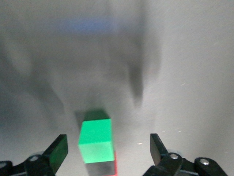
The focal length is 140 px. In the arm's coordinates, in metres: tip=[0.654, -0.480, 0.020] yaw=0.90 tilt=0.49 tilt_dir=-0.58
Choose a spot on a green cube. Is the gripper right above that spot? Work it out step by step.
Green cube: pixel (96, 141)
Where the gripper would land: (109, 143)
Error right in the image ≈ -0.011 m
Error up in the image ≈ 0.024 m
Image right, in the arm's axes = (cos(yaw), sin(yaw)) = (cos(0.90), sin(0.90)) = (0.622, 0.783)
Image up, in the arm's axes = (-sin(yaw), cos(yaw)) = (-0.783, 0.622)
Move = error right × image right + error up × image up = -0.011 × (0.622, 0.783) + 0.024 × (-0.783, 0.622) = (-0.026, 0.006) m
Target = tip + move = (0.654, -0.480) + (-0.026, 0.006) = (0.628, -0.474) m
Length of the move = √((-0.026)² + 0.006²) = 0.027 m
Lined up (within 0.02 m)? 0.027 ≥ 0.02, so no
